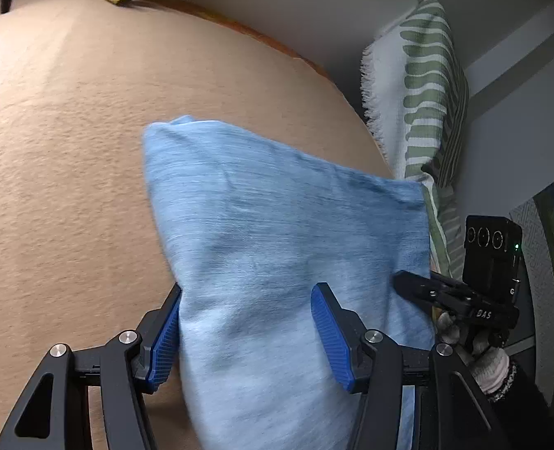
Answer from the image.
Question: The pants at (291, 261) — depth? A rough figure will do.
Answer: 5 inches

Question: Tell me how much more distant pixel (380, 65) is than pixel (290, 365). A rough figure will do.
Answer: 14 inches

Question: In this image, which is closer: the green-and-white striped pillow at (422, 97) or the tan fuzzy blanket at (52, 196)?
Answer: The tan fuzzy blanket

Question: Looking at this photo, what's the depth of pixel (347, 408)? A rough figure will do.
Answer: 4 inches

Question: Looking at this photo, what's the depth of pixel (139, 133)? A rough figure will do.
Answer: 5 inches

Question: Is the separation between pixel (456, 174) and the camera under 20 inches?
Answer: No

